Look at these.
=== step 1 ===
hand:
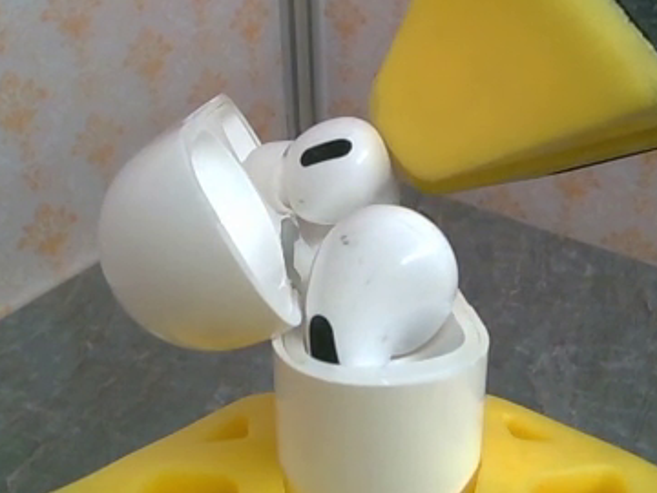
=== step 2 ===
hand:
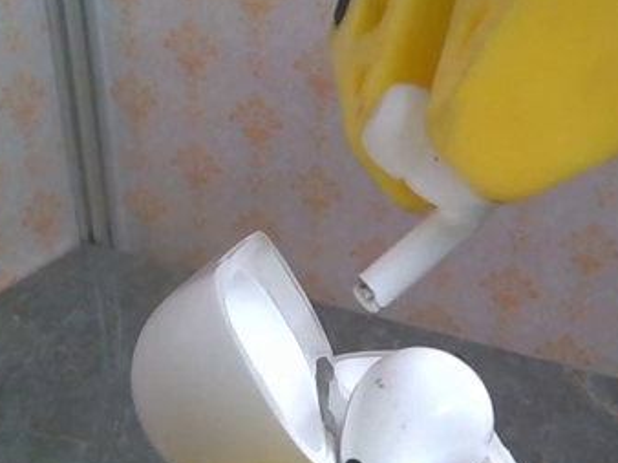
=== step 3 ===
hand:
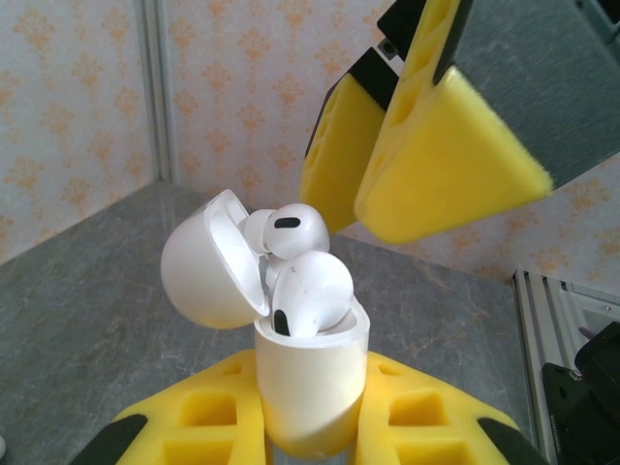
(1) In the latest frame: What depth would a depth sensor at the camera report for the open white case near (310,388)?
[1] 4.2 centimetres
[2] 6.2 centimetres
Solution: 2
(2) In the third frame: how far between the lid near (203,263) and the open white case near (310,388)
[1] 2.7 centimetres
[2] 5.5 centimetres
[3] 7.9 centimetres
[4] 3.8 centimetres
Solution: 1
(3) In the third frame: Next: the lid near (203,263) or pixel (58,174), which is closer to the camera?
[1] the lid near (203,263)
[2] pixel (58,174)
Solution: 1
